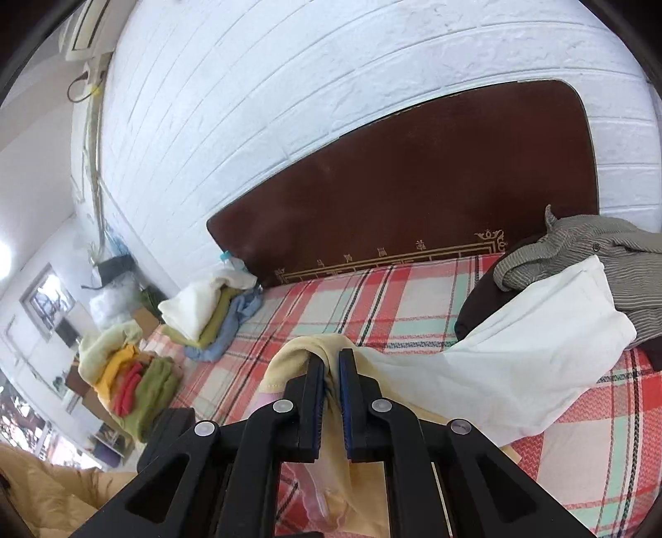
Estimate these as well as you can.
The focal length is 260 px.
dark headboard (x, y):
(414, 186)
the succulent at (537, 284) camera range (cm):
not in frame
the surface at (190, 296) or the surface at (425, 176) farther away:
surface at (190, 296)
